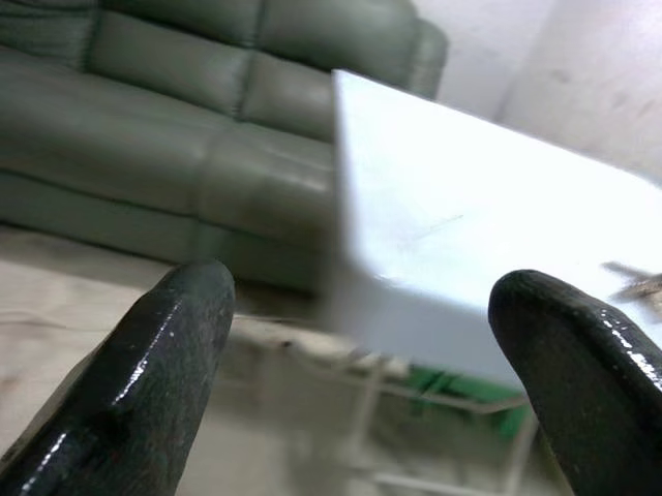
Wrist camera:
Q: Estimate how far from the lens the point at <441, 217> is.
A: 31.5 cm
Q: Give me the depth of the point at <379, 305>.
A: 21.3 cm
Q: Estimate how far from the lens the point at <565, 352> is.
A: 7.3 cm
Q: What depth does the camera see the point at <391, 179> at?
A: 36.1 cm
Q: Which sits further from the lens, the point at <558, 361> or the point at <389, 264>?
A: the point at <389, 264>
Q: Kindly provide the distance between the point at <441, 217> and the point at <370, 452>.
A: 80.2 cm
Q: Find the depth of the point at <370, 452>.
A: 95.3 cm
